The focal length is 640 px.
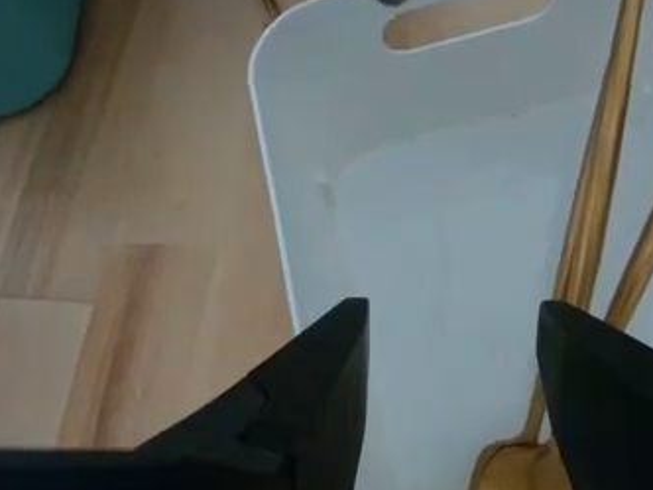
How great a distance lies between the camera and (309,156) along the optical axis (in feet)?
0.743

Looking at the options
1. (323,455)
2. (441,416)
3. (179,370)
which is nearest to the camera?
(323,455)

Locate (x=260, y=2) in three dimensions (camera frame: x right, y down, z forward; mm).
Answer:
(-30, -113, 299)

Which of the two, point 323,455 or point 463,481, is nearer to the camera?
point 323,455

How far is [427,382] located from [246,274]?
81 millimetres

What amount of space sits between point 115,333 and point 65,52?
133mm

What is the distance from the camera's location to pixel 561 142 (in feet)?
0.785

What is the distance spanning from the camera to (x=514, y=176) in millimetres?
239

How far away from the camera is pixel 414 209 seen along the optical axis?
24.3cm

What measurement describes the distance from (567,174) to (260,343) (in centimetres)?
13.2

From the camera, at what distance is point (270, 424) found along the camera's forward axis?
0.065 meters

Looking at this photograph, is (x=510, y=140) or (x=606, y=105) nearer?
(x=606, y=105)

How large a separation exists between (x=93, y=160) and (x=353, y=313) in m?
0.217

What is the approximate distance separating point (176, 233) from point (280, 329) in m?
0.061

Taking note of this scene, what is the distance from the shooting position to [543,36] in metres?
0.211

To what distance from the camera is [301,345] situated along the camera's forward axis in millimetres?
86

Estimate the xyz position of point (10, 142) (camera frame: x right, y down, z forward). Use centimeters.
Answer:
(-13.7, -4.5, 29.7)

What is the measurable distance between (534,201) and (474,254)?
31 mm

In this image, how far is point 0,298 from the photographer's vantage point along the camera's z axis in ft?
0.880

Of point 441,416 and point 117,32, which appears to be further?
point 117,32

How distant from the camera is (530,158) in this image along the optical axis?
240 millimetres

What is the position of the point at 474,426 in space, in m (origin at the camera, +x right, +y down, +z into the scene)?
(0.050, 0.060, 0.210)

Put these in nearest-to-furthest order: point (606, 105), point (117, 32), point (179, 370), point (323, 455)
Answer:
point (323, 455)
point (606, 105)
point (179, 370)
point (117, 32)
